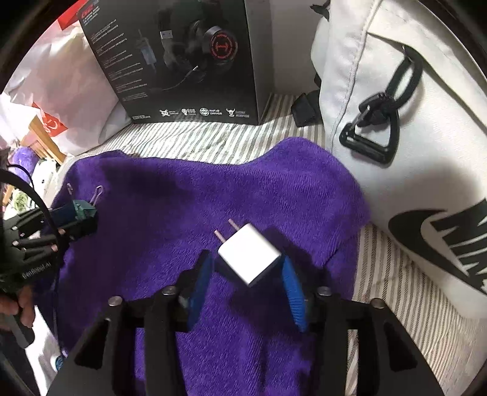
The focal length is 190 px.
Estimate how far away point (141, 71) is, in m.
0.151
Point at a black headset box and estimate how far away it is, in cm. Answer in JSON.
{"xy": [173, 59], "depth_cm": 13.7}
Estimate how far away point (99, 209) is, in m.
0.168
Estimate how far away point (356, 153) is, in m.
0.096
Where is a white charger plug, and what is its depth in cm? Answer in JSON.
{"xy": [247, 252], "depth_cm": 10.8}
